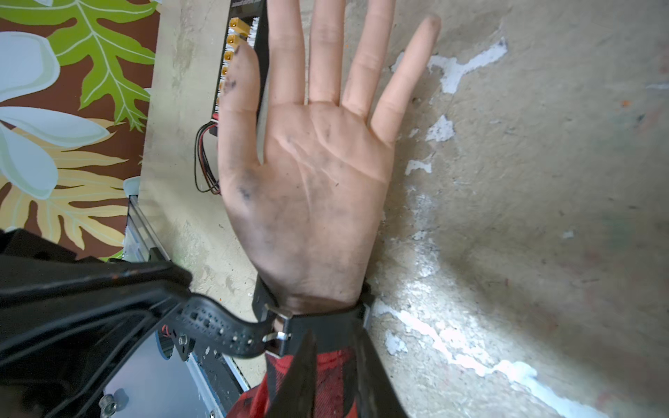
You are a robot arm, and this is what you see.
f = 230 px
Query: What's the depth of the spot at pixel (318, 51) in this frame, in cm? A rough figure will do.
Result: 12 centimetres
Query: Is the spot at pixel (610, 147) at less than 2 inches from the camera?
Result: no
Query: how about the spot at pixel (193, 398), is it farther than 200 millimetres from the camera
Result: yes
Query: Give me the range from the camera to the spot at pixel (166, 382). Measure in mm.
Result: 395 millimetres
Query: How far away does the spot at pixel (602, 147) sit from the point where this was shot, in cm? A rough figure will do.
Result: 10 centimetres
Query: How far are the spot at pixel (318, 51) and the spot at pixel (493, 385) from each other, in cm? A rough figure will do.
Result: 18 centimetres
